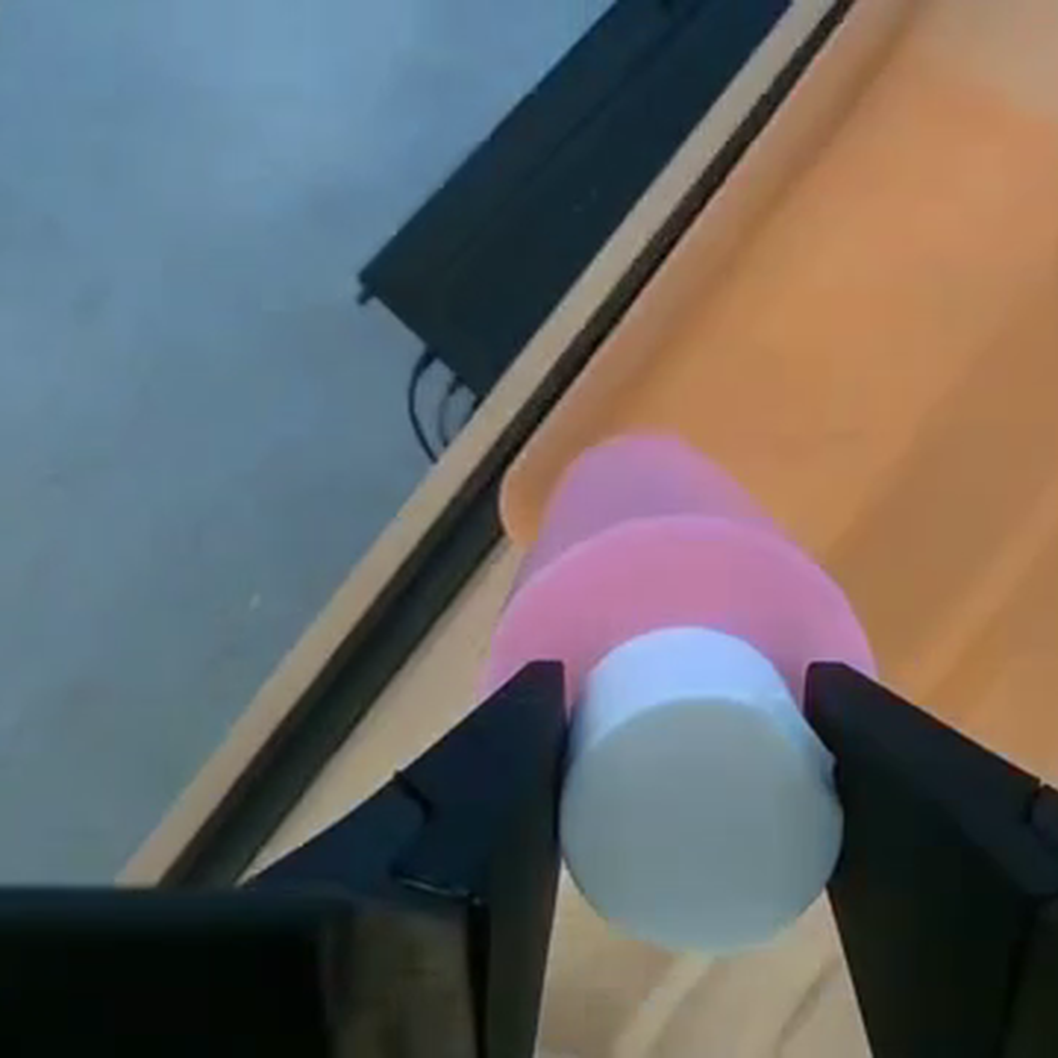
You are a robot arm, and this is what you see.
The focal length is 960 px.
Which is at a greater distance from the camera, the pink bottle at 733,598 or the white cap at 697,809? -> the pink bottle
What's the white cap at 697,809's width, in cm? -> ~2.5 cm
